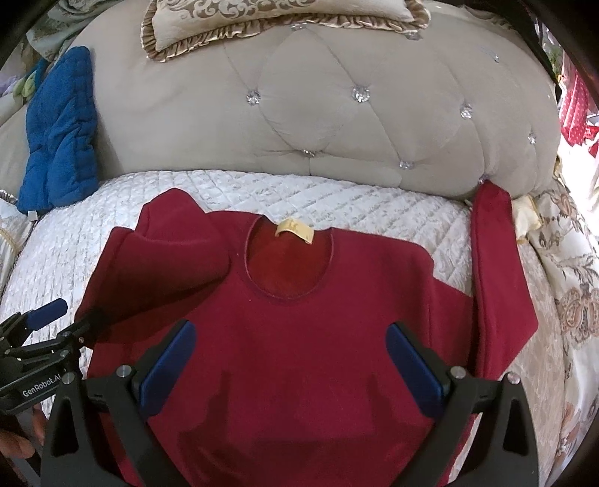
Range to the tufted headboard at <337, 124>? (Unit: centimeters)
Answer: I'd say 28 cm.
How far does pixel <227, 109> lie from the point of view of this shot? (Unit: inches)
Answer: Maybe 12 in.
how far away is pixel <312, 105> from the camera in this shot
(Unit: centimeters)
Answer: It's about 27 cm away.
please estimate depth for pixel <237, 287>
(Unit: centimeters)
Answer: I'd say 21 cm.
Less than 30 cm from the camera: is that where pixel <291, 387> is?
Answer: yes
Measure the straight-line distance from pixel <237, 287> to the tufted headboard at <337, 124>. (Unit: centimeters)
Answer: 25 cm or so.
